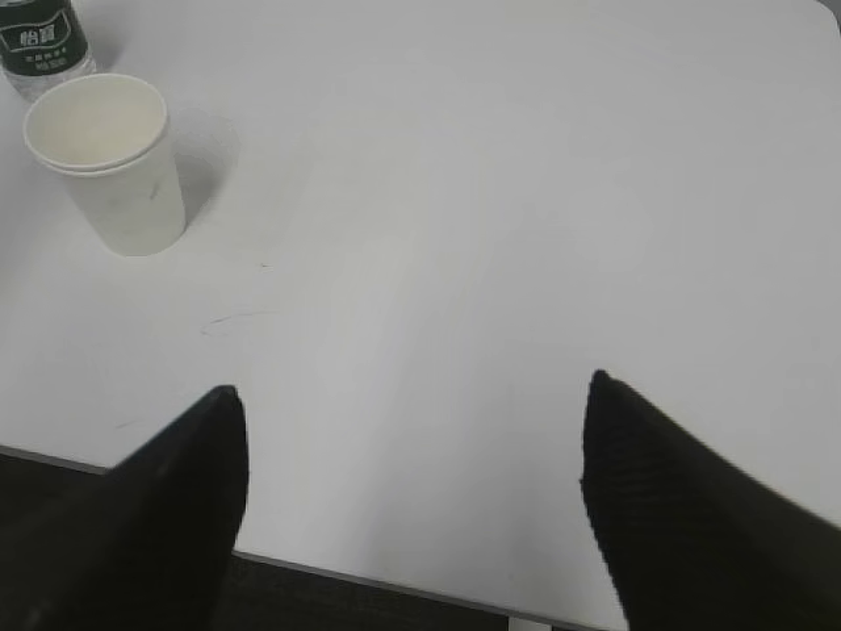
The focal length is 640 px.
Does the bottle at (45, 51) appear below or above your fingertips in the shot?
Above.
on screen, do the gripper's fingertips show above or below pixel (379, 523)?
Above.
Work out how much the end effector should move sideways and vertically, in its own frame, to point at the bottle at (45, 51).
24.4 centimetres left, 3.9 centimetres up.
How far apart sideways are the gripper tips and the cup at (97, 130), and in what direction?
18.2 centimetres left.
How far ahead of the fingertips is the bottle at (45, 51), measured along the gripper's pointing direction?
37.3 centimetres.
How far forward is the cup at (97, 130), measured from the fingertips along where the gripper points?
29.3 centimetres.
